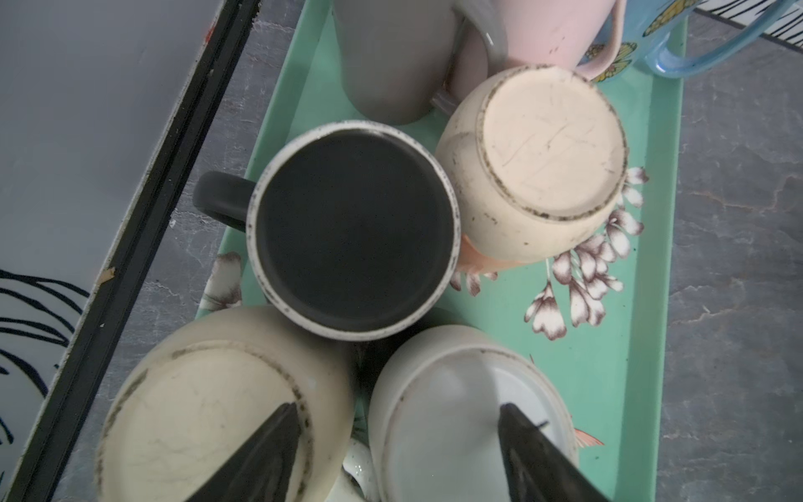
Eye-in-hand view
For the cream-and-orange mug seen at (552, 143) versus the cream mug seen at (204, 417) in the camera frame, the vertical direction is up.
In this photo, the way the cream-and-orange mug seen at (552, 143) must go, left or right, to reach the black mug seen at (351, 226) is left.
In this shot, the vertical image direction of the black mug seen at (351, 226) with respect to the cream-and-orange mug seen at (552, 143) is down.
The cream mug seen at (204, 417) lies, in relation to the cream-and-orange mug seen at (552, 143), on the left side of it in the image.
